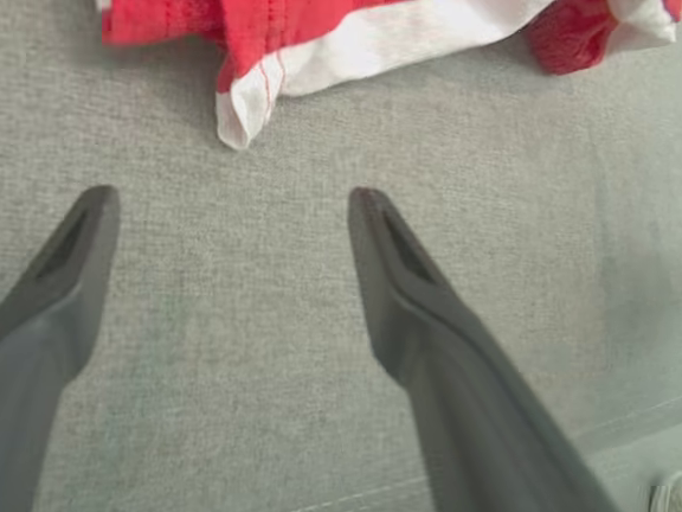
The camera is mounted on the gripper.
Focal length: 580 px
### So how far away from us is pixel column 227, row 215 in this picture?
15.0 cm

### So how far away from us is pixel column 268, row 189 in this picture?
16.0 cm

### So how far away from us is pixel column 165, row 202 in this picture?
13.7 cm

